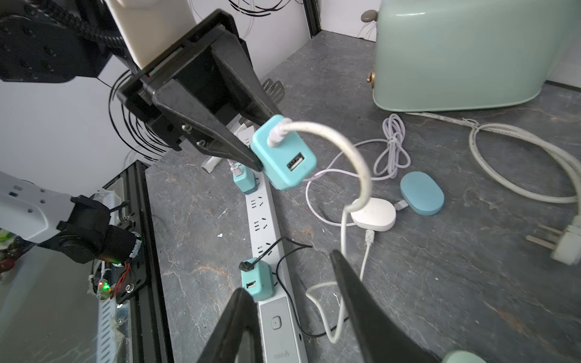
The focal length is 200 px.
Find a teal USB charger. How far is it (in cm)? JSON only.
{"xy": [282, 154], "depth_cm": 12.7}
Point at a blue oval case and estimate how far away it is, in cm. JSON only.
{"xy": [421, 193], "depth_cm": 30.3}
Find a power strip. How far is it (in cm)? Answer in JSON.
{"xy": [266, 226], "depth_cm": 35.6}
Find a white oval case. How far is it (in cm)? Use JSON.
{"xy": [374, 214], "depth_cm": 30.1}
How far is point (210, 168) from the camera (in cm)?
49.4
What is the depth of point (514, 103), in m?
0.31
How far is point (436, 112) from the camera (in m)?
0.37
